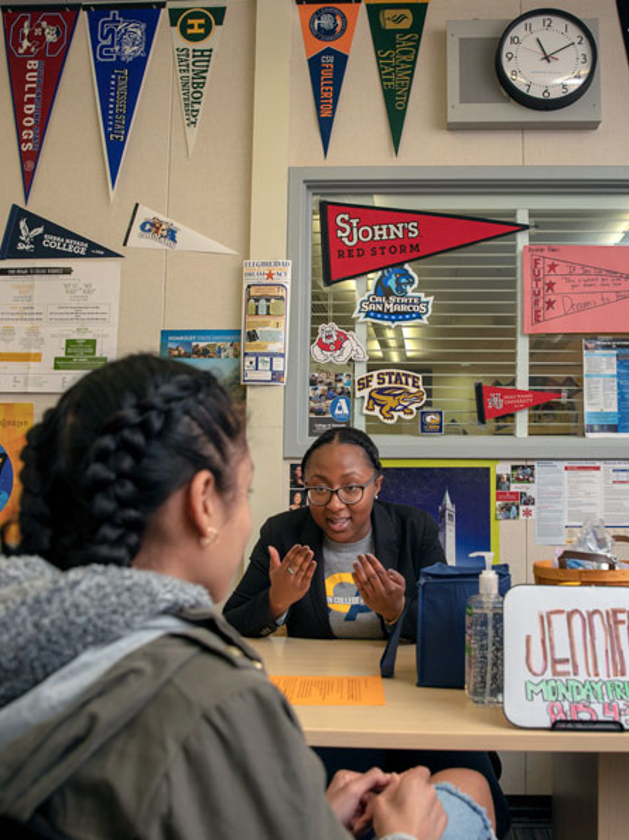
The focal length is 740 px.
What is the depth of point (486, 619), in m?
1.369
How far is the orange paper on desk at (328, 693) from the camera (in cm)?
143.2
